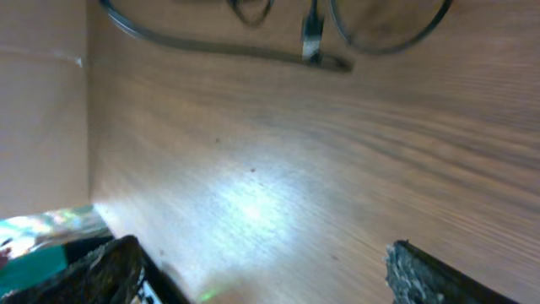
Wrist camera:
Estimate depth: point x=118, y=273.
About 8.0 cm from the camera.
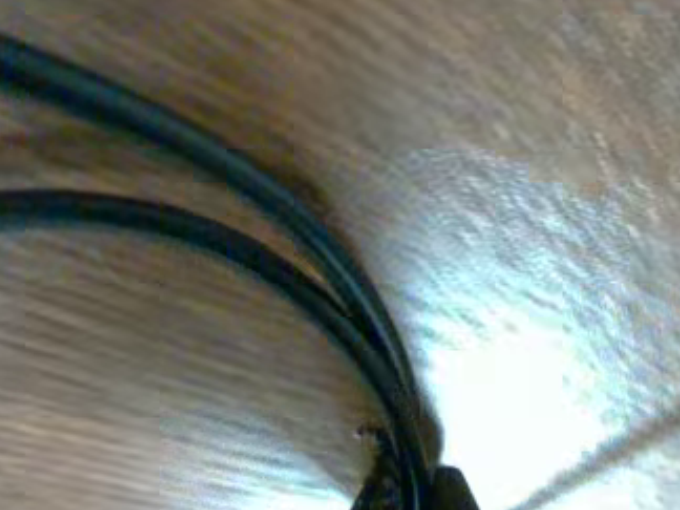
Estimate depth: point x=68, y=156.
About 6.6 cm from the camera.
